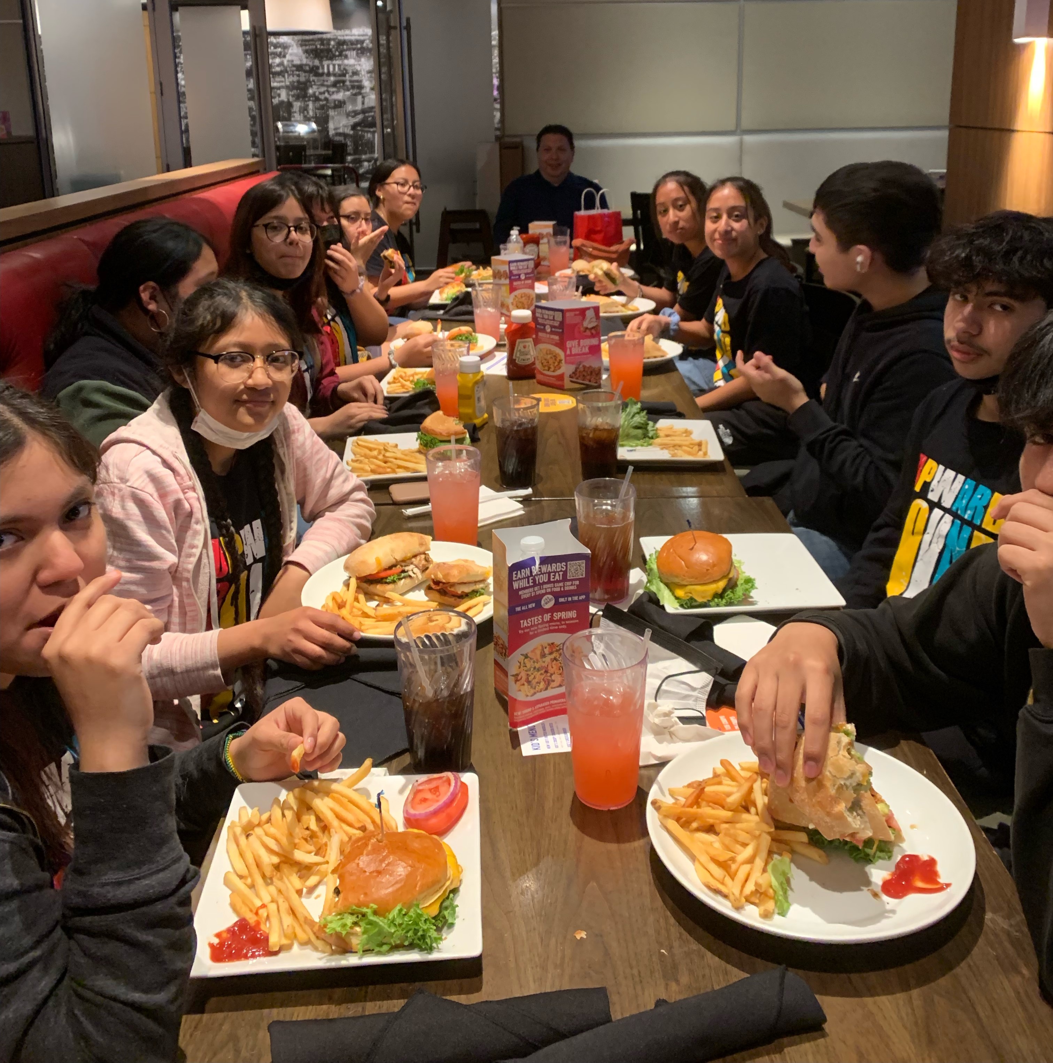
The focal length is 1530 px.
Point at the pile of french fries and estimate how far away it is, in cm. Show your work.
Pixel: (298, 856)
Endpoints: (255, 922), (368, 760)
Apparent size = √((368 − 255)² + (922 − 760)²) = 198 px
True size ≈ 16.6 cm
Depth = focal length × true size ÷ apparent size = 1530 × 16.6 ÷ 198 = 128.3 cm
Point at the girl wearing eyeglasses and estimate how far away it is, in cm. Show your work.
Pixel: (227, 509)
Endpoints: (224, 720), (227, 280)
Apparent size = √((227 − 224)² + (720 − 280)²) = 440 px
True size ≈ 56.1 cm
Depth = focal length × true size ÷ apparent size = 1530 × 56.1 ÷ 440 = 195.1 cm
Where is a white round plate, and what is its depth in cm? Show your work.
Pixel: (841, 878)
Endpoints: (647, 824), (969, 878)
Apparent size = √((969 − 647)² + (878 − 824)²) = 326 px
True size ≈ 27.1 cm
Depth = focal length × true size ÷ apparent size = 1530 × 27.1 ÷ 326 = 127.2 cm
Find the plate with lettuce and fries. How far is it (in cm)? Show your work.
Pixel: (794, 856)
Endpoints: (647, 814), (972, 872)
Apparent size = √((972 − 647)² + (872 − 814)²) = 330 px
True size ≈ 27.8 cm
Depth = focal length × true size ÷ apparent size = 1530 × 27.8 ÷ 330 = 128.9 cm
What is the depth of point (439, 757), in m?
1.420
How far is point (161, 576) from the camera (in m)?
1.851
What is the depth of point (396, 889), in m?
1.209
